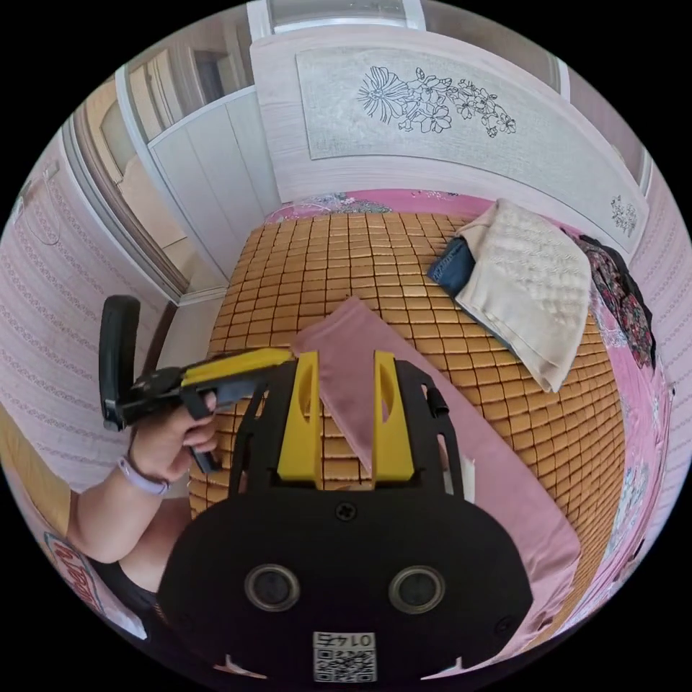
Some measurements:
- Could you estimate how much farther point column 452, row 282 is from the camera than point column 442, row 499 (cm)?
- 20.6 cm
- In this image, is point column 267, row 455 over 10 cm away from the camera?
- No
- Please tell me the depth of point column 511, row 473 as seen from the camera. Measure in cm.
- 14.4 cm
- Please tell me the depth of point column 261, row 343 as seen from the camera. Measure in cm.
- 23.6 cm
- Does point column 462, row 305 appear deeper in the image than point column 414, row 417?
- Yes
